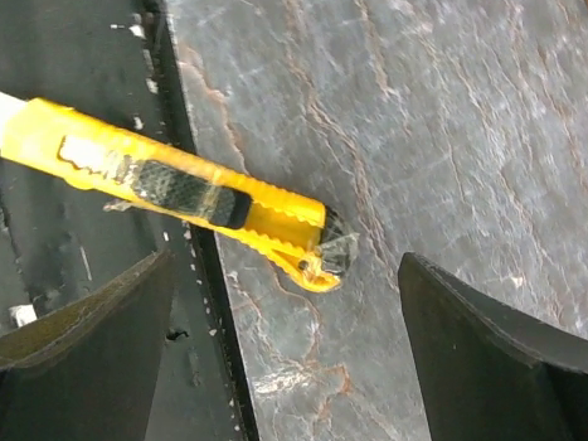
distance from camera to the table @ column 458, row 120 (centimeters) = 20
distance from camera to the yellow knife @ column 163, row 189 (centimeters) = 17
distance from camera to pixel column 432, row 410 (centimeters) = 12
